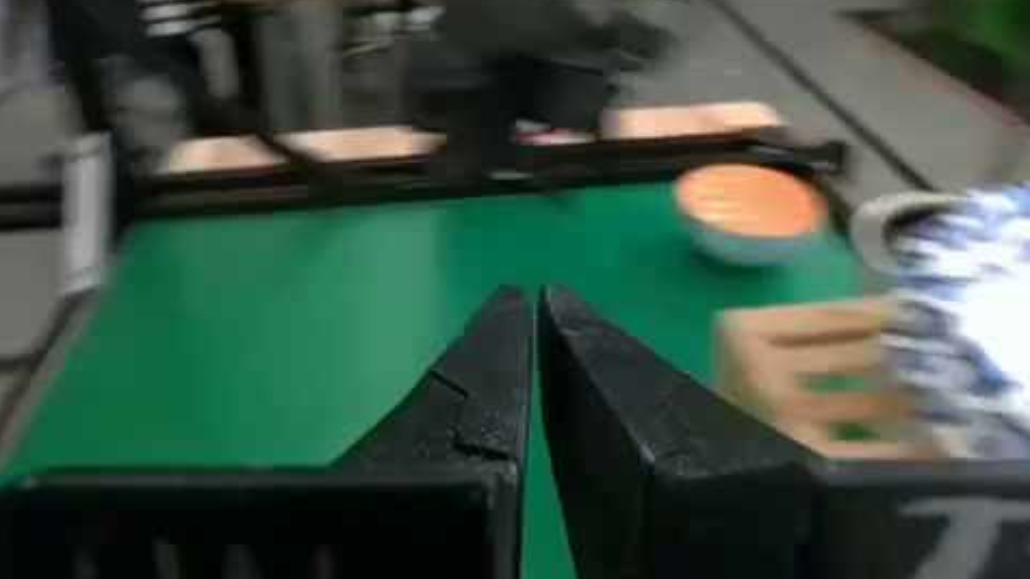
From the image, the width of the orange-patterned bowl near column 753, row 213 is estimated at 12.4 cm.
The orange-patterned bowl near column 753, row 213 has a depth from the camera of 64.9 cm.
